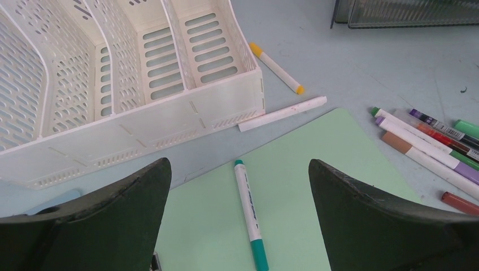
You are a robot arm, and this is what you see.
To measure how far the purple marker @ (384, 123) is from the gripper, holding the tape's zero end at the gripper, which way would the tape run as seen from the camera, right or left?
Answer:
right
With 12 o'clock as straight ahead, which is closer to the direction of the white marker @ (316, 101) for a viewer at the camera looking where it looks: 3 o'clock or 9 o'clock?
Answer:
3 o'clock
In the camera view, is neither 'the gripper is right of the purple marker @ (384, 123)' nor 'the purple marker @ (384, 123) is left of the gripper' false?
Answer:
no
